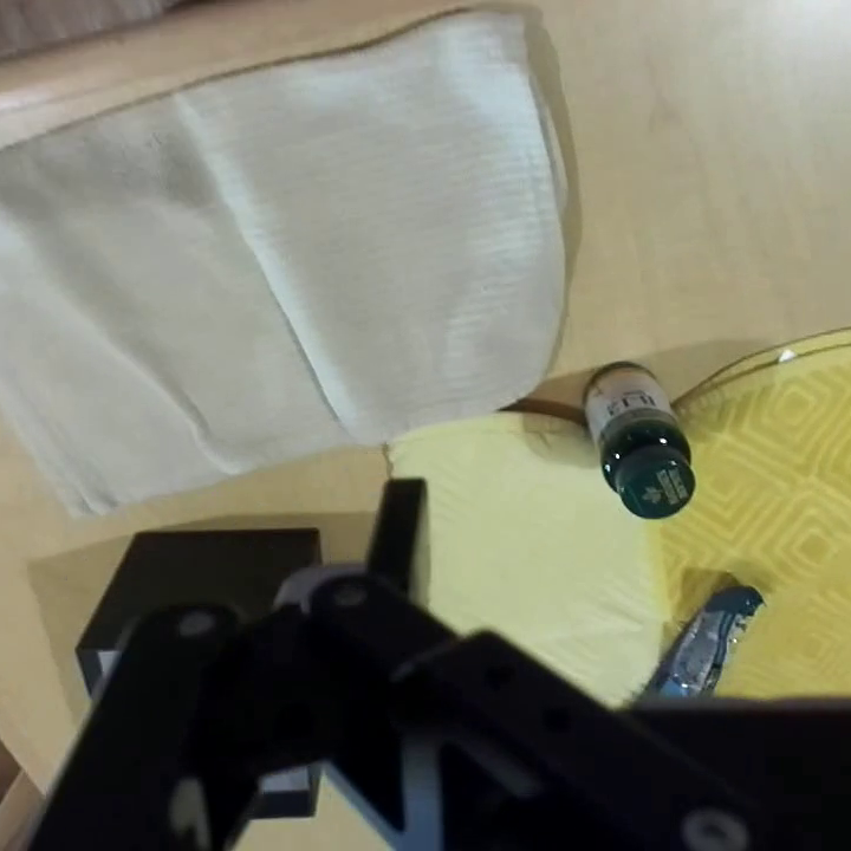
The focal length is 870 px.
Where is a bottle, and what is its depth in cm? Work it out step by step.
Location: (634, 423)
Edges: (601, 457), (678, 423)
Span in the image = √((678 - 601)² + (457 - 423)²) = 84 px
Physical span ≈ 4.5 cm
Depth = focal length · physical span / span in the image = 870 · 4.5 / 84 = 46.6 cm
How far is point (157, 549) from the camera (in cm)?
55.9
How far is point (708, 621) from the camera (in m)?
0.609
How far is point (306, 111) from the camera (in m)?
0.445
